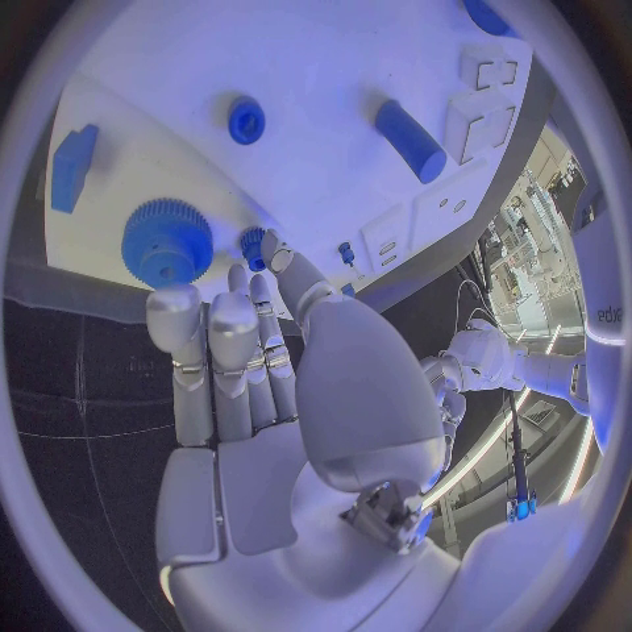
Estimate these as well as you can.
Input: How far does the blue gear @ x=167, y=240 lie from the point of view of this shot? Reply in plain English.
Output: The camera sees the blue gear @ x=167, y=240 at a depth of 7.6 cm.
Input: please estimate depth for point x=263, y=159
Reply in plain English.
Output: Measured from the camera, point x=263, y=159 is 7.1 cm away.
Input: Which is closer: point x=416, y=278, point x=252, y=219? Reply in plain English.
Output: Of the two, point x=416, y=278 and point x=252, y=219, the one nearest the camera is point x=252, y=219.
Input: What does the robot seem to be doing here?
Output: It seems to be reaching for or handling one of the parts on the white board.
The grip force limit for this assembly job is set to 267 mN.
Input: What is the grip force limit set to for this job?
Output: 267 mN
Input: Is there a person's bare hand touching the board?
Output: No, only a robotic hand.
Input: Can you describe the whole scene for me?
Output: A pale robotic hand with jointed fingers reaches toward a white surface holding several blue parts, including toothed gears and cylinders. White fittings sit along one side of the surface. Another robot arm and a room with bright strip lights are visible in the background.
